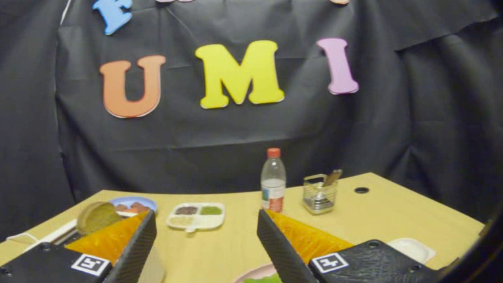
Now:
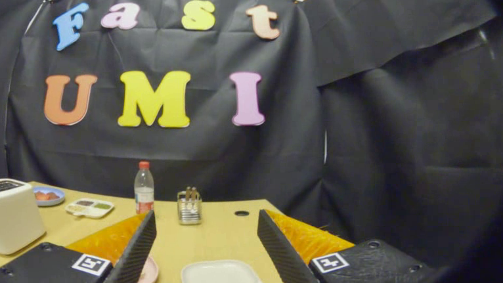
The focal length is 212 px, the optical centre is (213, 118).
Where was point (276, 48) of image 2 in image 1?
[351, 14]
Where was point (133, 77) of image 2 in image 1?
[211, 51]
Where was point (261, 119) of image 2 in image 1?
[355, 87]
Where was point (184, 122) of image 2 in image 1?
[279, 96]
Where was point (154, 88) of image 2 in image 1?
[239, 61]
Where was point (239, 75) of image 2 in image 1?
[326, 41]
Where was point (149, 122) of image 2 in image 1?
[239, 100]
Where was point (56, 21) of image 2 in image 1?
[96, 5]
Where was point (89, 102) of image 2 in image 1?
[161, 86]
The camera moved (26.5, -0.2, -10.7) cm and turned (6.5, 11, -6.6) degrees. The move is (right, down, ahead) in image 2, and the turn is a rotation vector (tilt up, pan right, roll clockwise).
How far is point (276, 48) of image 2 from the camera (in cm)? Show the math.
Match in image 1: (351, 14)
Lens distortion: too large to triangulate
Depth by eye ≈ 111.0 cm
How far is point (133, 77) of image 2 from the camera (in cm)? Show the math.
Match in image 1: (211, 51)
Lens distortion: too large to triangulate
Depth by eye ≈ 102.3 cm
